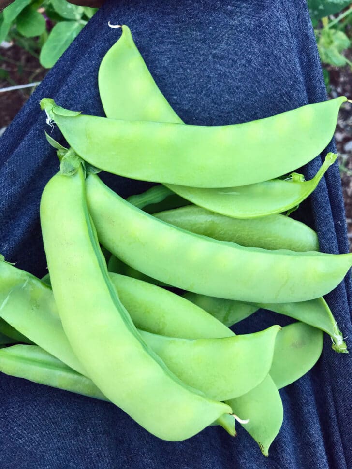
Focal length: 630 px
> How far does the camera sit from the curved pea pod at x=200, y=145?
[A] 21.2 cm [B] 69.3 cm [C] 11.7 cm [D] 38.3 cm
[A] 21.2 cm
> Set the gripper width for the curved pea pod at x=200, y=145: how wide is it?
2.1 cm
